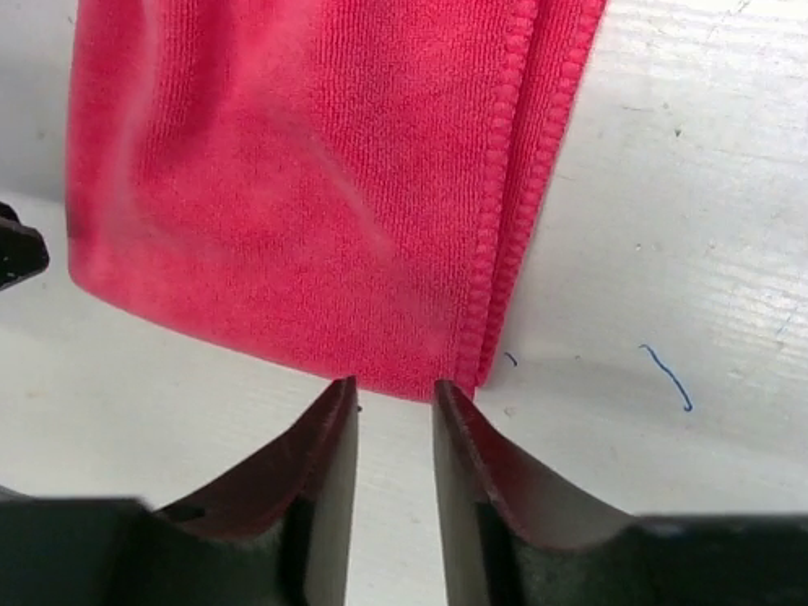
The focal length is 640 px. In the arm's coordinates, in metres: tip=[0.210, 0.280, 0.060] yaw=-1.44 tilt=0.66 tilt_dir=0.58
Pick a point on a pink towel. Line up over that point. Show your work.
Pink towel: pixel (319, 106)
Spot straight below the gripper: (439, 343)
Offset right in the image ≈ -0.031 m
Offset up in the image ≈ 0.066 m
Image right, in the arm's axes = (cos(yaw), sin(yaw)) = (cos(-1.44), sin(-1.44)) = (0.130, -0.991)
Image up, in the arm's axes = (-sin(yaw), cos(yaw)) = (0.991, 0.130)
Move = offset right × image right + offset up × image up = -0.031 × (0.130, -0.991) + 0.066 × (0.991, 0.130) = (0.061, 0.039) m
Target = tip + move = (0.210, 0.280) + (0.061, 0.039) = (0.271, 0.319) m
Length of the move = √(0.061² + 0.039²) = 0.072 m
Lined up already (within 0.02 m)? 0.072 ≥ 0.02, so no
